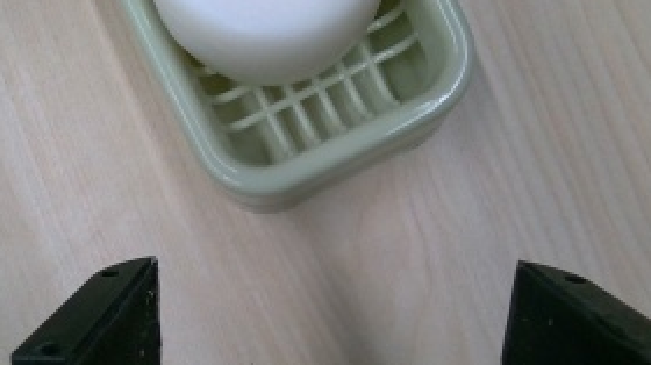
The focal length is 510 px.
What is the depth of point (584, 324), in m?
0.075
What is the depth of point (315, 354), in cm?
17.3
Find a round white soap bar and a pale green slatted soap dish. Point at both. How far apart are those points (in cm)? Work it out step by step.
Round white soap bar: at (268, 24), depth ≈ 12.0 cm
Pale green slatted soap dish: at (284, 138), depth ≈ 15.5 cm
Gap across the image ≈ 2.0 cm
Depth gap = 15.5 - 12.0 = 3.5 cm
Total distance = √(gap across the image² + depth gap²) = √(2.0² + 3.5²) = 4.0 cm
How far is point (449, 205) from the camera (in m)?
0.172
